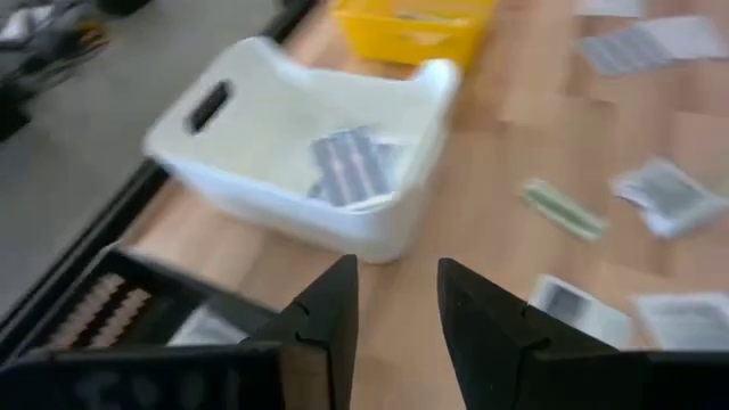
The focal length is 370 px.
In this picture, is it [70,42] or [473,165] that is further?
[70,42]

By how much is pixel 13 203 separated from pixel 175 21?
4.778 feet

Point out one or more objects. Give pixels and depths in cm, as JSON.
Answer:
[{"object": "white bin", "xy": [308, 160], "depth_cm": 32.5}, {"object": "blue-striped packet", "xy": [350, 165], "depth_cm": 31.0}]

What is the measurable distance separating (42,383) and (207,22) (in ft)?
9.100

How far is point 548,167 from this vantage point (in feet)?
0.937

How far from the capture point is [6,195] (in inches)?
67.88

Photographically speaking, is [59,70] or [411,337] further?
[59,70]

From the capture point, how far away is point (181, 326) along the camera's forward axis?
257mm

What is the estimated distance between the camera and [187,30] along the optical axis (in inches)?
91.31

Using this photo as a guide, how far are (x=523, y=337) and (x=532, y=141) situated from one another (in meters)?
0.275

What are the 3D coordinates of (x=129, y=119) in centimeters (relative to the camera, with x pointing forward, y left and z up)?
(190.4, 124.1, 46.4)

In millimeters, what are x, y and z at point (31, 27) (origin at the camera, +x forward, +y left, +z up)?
(2296, 2108, 1130)

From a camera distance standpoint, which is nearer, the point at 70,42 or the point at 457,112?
the point at 457,112

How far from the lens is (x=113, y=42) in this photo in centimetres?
238.3

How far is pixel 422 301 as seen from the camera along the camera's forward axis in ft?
0.802

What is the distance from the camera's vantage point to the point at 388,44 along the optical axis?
14.42 inches

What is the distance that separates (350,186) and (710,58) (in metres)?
0.333

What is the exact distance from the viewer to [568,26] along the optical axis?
37.6 cm
